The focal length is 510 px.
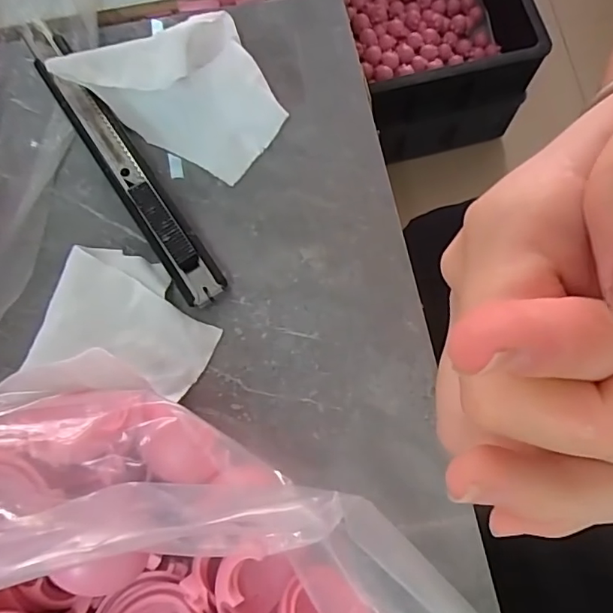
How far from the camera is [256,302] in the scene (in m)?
0.181

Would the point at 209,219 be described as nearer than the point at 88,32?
Yes

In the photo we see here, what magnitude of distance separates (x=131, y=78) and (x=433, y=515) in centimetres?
18.5

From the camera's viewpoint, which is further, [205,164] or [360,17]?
[360,17]

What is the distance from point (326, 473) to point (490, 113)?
97.5 cm

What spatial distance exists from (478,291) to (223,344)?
0.336ft

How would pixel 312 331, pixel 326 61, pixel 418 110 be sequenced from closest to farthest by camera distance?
1. pixel 312 331
2. pixel 326 61
3. pixel 418 110

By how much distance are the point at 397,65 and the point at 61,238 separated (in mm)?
849

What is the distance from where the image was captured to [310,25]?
0.210 meters

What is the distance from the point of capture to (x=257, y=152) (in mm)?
192

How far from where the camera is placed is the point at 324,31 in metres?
0.208

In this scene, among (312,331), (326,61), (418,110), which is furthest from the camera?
(418,110)

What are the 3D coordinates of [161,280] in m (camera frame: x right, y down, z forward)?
(-0.050, -0.009, 0.178)

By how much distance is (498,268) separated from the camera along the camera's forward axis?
9.7 centimetres

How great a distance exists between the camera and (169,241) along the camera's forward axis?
0.175 m

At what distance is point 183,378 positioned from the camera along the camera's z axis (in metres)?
0.173

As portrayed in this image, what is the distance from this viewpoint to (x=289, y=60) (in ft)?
0.673

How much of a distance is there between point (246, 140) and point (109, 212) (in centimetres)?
5.7

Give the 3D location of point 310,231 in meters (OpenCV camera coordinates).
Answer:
(0.002, -0.027, 0.187)

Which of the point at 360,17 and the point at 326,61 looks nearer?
the point at 326,61

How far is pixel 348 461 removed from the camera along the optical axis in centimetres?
16.7

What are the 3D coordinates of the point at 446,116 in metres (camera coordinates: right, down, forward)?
(0.255, -0.345, 0.929)

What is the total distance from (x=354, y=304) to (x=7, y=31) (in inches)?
7.08
